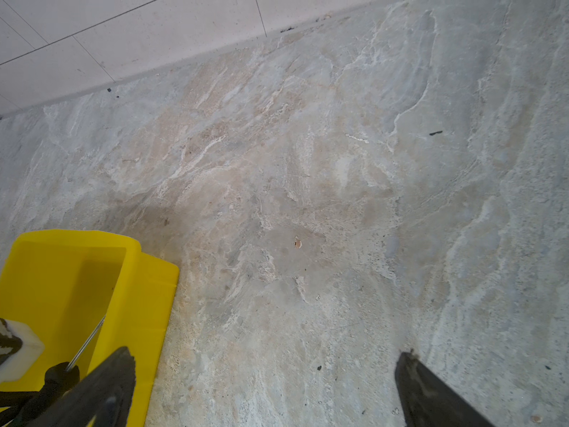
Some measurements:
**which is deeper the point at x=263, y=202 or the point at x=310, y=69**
The point at x=310, y=69

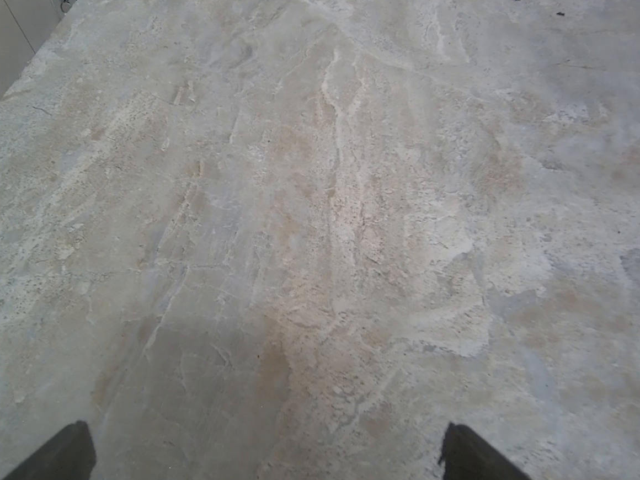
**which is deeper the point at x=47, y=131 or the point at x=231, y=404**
The point at x=47, y=131

